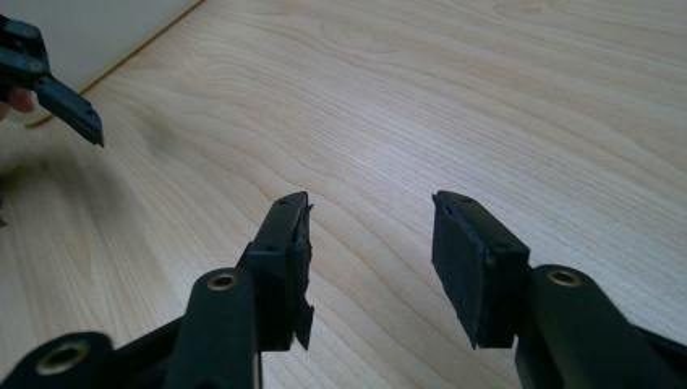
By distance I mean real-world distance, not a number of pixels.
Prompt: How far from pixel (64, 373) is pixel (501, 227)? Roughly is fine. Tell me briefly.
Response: Roughly 8 cm in a straight line.

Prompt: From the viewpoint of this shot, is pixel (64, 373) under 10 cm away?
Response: Yes

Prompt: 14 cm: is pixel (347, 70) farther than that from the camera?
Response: Yes

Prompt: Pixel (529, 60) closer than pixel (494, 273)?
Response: No

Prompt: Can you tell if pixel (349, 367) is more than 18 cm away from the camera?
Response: No

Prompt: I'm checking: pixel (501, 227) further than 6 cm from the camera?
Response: Yes

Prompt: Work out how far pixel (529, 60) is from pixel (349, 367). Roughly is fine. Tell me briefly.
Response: Looks like 19 cm.

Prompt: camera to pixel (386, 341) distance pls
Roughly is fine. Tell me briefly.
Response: Roughly 14 cm from the viewpoint.

